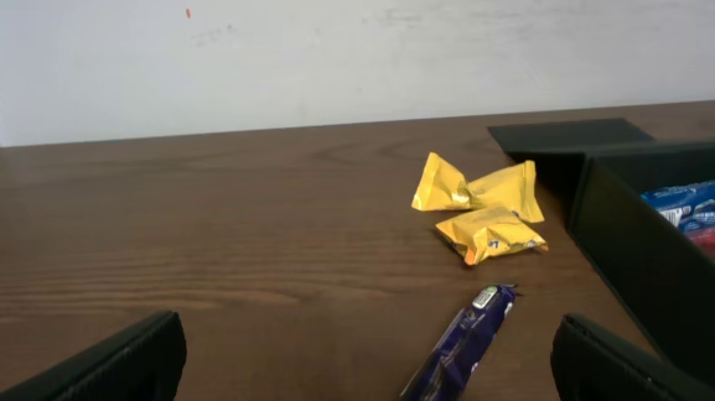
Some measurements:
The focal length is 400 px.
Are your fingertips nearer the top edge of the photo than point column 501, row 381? Yes
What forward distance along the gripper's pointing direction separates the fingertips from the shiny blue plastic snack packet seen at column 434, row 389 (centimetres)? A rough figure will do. Approx. 9 centimetres
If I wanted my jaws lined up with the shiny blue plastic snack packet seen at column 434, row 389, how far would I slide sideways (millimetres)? 40 millimetres to the right
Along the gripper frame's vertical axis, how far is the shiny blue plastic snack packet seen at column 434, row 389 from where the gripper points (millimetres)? 129 millimetres down
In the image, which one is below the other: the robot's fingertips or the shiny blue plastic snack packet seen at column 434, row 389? The shiny blue plastic snack packet seen at column 434, row 389
